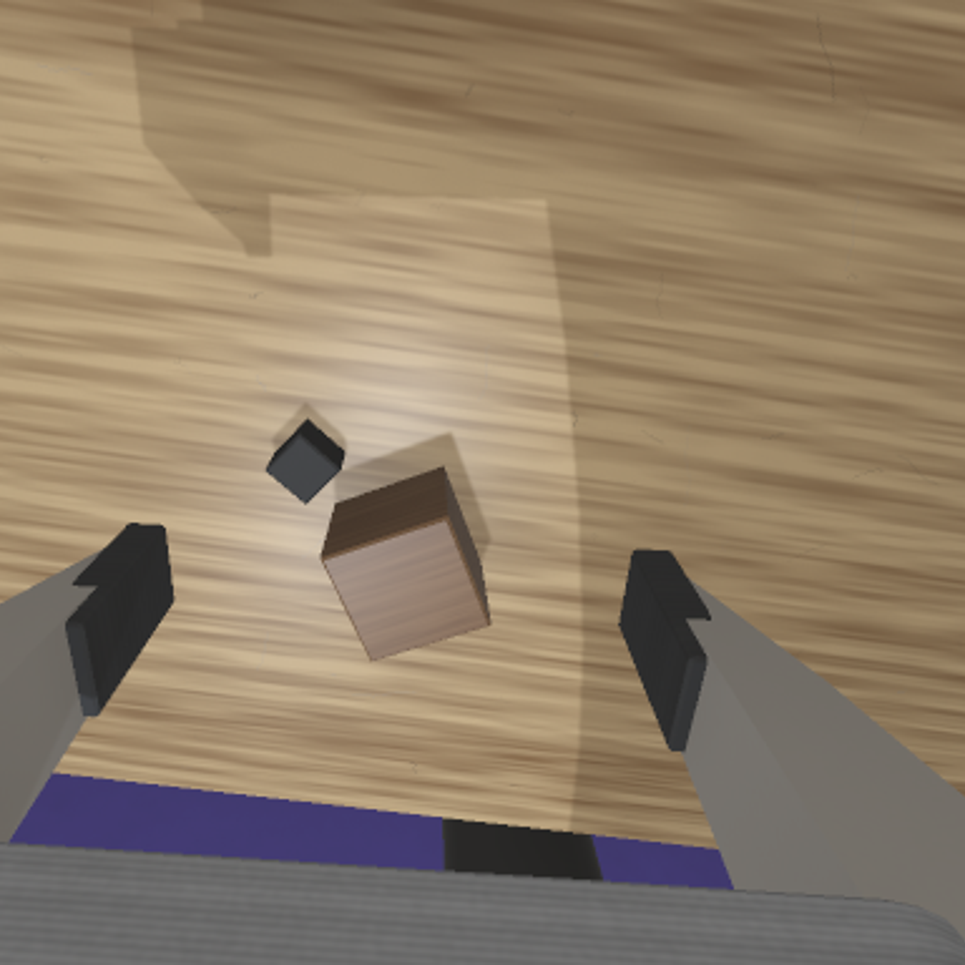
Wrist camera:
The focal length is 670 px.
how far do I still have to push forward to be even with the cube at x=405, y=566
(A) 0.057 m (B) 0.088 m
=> B
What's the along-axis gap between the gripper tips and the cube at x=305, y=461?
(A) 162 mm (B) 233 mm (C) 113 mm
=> C
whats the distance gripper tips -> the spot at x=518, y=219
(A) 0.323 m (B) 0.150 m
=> B
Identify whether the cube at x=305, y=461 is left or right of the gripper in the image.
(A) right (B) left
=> B
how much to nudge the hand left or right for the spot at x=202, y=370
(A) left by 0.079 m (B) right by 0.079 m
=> A
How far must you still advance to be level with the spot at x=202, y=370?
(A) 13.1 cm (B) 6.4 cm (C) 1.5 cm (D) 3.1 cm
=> A
